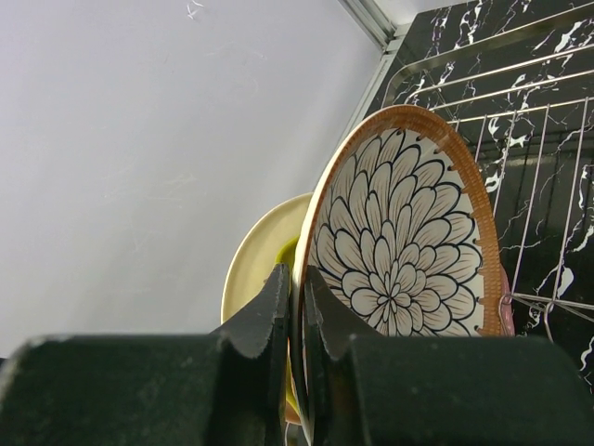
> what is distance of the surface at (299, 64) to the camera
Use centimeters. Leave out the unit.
58.8
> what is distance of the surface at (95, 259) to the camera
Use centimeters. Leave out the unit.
50.3
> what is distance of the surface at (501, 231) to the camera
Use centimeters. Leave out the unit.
36.4
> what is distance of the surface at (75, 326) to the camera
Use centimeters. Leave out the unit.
51.3
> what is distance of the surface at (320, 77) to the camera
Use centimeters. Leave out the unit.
61.8
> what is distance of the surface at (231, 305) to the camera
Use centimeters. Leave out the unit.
29.9
